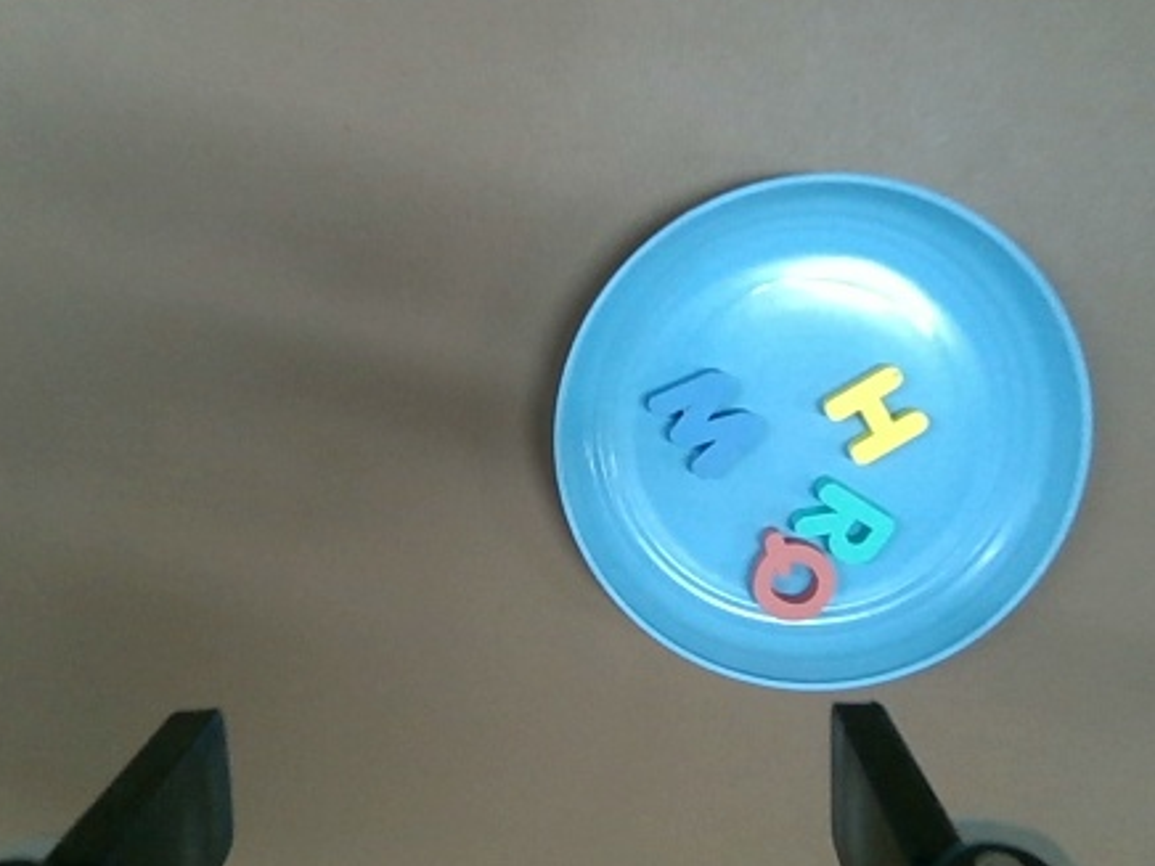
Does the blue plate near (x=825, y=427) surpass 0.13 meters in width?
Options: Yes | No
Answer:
Yes
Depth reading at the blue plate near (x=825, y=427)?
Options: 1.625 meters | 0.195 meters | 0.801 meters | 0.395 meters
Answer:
0.395 meters
